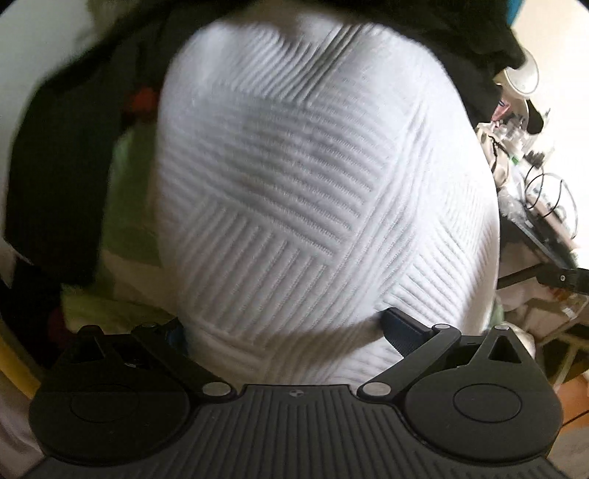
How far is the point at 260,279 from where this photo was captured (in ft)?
0.354

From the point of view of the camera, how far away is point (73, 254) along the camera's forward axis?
0.529ft

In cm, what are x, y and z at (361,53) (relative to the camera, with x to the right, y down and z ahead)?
(3.4, -9.8, 11.4)

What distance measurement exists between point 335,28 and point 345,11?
2.1 centimetres

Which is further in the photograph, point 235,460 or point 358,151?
point 358,151

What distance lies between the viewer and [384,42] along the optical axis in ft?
0.384

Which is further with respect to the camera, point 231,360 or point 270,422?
point 231,360

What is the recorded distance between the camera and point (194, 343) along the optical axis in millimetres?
113

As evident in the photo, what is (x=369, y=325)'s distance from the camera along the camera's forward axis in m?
0.118

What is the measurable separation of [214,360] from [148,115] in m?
0.177

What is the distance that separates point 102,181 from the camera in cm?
16.8

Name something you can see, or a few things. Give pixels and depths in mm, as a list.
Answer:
- white textured cloth (313, 192): 107 mm

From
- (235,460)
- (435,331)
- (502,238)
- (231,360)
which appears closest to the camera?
(235,460)

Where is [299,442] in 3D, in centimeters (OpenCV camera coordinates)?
(0.1, 3.8, 4.3)

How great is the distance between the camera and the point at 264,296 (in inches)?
4.27

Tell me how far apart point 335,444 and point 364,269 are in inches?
3.11

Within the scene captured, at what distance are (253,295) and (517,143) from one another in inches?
37.45

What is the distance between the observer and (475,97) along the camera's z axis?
0.672 feet
